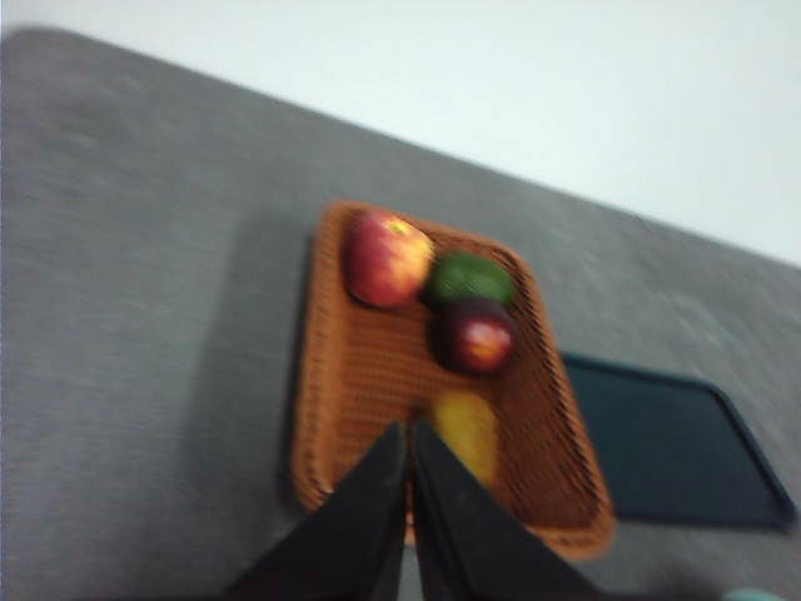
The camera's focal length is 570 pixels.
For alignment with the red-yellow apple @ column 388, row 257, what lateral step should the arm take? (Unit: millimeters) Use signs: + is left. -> 17
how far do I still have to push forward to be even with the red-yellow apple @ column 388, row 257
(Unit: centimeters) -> 32
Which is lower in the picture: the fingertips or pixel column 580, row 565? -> pixel column 580, row 565
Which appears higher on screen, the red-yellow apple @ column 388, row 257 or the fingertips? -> the red-yellow apple @ column 388, row 257
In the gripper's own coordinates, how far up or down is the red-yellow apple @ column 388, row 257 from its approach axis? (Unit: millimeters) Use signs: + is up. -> -50
